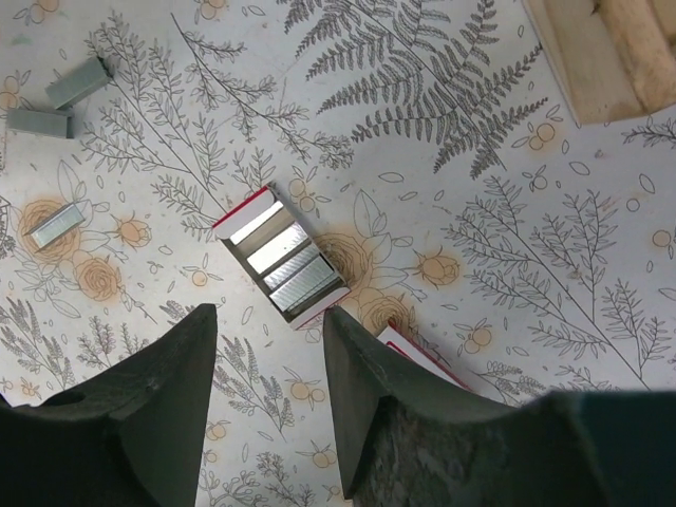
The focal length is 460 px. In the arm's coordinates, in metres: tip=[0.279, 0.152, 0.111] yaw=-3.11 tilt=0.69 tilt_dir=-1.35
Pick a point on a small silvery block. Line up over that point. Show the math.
Small silvery block: at (88, 78)
Going straight down, the gripper lands at: (301, 256)
Error right in the picture ≈ -0.114 m
Error up in the picture ≈ 0.095 m
Picture right, in the arm's axes = (cos(yaw), sin(yaw)) = (cos(-3.11), sin(-3.11)) = (-1.000, -0.032)
Picture up, in the arm's axes = (-sin(yaw), cos(yaw)) = (0.032, -1.000)
Move = error right · picture right + error up · picture up = -0.114 · (-1.000, -0.032) + 0.095 · (0.032, -1.000) = (0.117, -0.091) m
New position = tip + move = (0.279, 0.152) + (0.117, -0.091) = (0.396, 0.061) m
Length of the move = √(0.117² + (-0.091)²) = 0.148 m
Lined up to begin with (within 0.02 m)? 0.148 ≥ 0.02, so no
